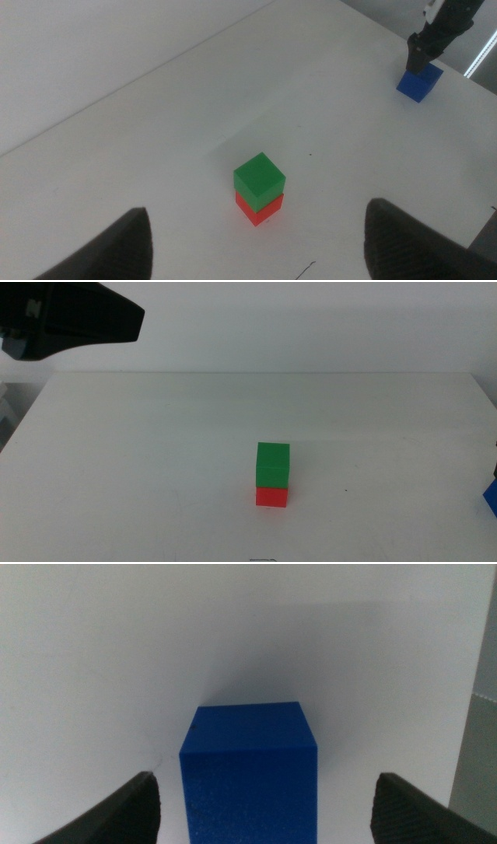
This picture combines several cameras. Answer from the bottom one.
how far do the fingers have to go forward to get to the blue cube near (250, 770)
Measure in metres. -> Looks like 0.019 m.
